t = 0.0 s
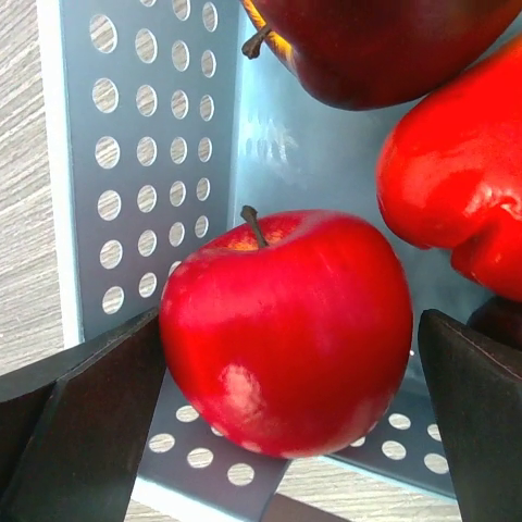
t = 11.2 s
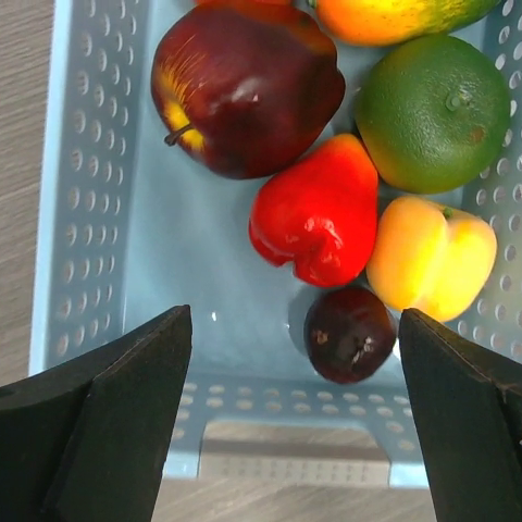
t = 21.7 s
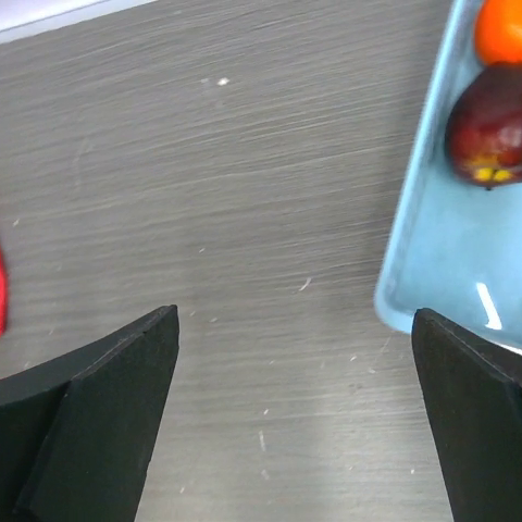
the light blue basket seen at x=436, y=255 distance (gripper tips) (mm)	220
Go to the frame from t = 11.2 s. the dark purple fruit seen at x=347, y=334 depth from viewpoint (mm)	212
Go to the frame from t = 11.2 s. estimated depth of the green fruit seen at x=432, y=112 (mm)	196
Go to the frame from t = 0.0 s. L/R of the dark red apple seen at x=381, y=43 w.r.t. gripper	right
